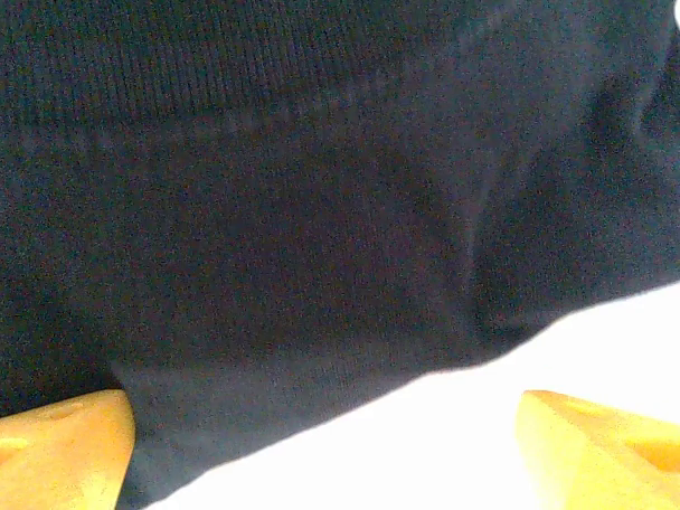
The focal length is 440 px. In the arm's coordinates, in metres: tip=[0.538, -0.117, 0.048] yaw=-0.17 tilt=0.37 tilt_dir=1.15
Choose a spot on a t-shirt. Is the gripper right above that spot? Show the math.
T-shirt: at (300, 197)
Going straight down, the gripper lands at: (320, 390)
Gap right in the picture: about -0.005 m
Gap up in the picture: about 0.045 m
Picture right, in the arm's axes = (cos(yaw), sin(yaw)) = (cos(-0.17), sin(-0.17)) = (0.986, -0.169)
Picture up, in the arm's axes = (-sin(yaw), cos(yaw)) = (0.169, 0.986)
Move = gap right * picture right + gap up * picture up = -0.005 * (0.986, -0.169) + 0.045 * (0.169, 0.986) = (0.003, 0.045) m
Target = tip + move = (0.538, -0.117) + (0.003, 0.045) = (0.541, -0.072) m
Length of the move = sqrt(0.003^2 + 0.045^2) = 0.045 m
Lined up (within 0.02 m)? 0.045 >= 0.02, so no
